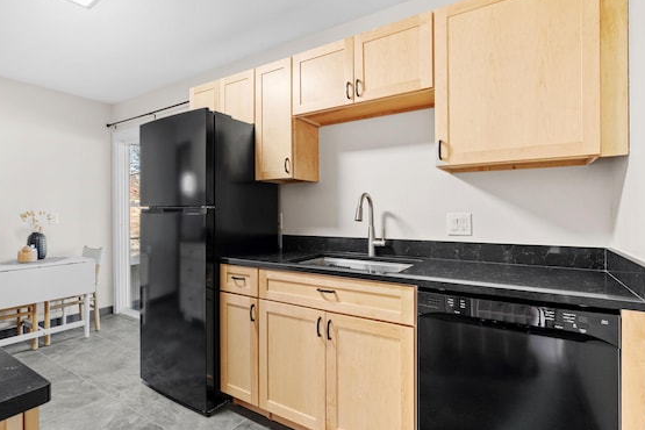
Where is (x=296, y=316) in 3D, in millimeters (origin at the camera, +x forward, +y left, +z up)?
(1901, 136, -528)

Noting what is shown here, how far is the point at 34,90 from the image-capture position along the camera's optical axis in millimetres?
3468

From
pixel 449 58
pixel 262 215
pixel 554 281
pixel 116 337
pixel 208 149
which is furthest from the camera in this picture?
pixel 116 337

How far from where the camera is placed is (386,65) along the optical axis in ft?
6.37

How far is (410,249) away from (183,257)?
1.38 metres

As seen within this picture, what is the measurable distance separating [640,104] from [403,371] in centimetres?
132

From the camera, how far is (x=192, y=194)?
2145 millimetres

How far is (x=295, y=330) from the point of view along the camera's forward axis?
1.91 meters

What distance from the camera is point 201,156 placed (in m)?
2.10

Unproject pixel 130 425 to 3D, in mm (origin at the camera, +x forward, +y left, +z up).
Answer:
(2007, 1077, -1182)

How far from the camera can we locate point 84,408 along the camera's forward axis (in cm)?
217

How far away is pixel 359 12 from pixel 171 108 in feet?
6.96

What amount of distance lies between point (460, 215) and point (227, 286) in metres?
1.40

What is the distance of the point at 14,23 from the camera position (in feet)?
7.67

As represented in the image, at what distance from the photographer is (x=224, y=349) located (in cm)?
217

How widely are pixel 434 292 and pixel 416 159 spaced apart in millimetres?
965

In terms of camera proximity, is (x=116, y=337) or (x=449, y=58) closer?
(x=449, y=58)

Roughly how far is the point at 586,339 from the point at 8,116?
4524 mm

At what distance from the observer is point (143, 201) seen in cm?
244

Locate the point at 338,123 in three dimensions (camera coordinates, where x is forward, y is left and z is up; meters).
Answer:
(2.50, -0.11, 0.62)

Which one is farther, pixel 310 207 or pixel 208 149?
pixel 310 207

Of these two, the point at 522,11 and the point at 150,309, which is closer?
the point at 522,11

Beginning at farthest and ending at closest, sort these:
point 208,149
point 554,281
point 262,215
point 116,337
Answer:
point 116,337, point 262,215, point 208,149, point 554,281
